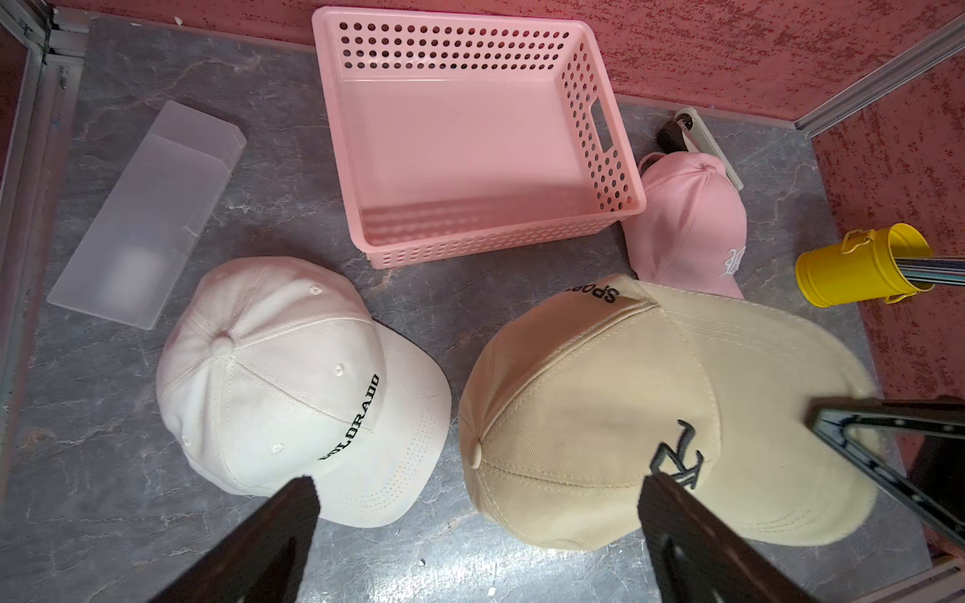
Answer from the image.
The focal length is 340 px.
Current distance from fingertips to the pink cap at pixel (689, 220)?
~429 mm.

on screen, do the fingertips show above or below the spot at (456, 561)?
Above.

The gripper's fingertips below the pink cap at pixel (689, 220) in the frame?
Yes.

